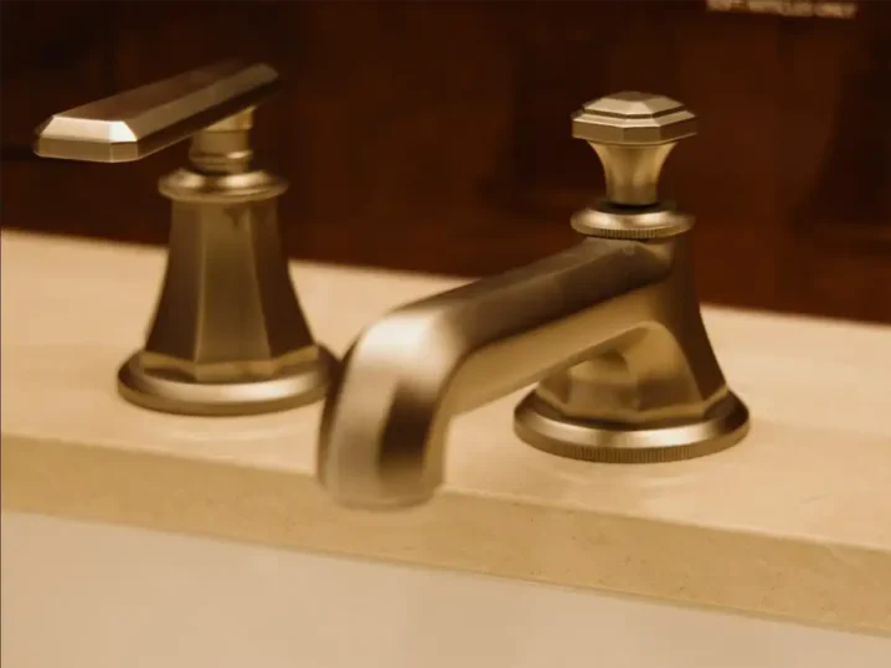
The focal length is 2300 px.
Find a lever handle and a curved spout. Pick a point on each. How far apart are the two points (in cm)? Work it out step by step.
Lever handle: pixel (156, 113), depth ≈ 55.2 cm
Curved spout: pixel (489, 360), depth ≈ 49.5 cm
Difference across the image ≈ 10.2 cm
Depth difference = 55.2 - 49.5 = 5.7 cm
Straight-line distance = √(difference across the image² + depth difference²) = √(10.2² + 5.7²) = 11.7 cm
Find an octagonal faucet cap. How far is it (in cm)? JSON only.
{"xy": [633, 140], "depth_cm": 55.7}
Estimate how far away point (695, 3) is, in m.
0.640
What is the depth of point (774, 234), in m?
0.660
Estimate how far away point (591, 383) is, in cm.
57.9
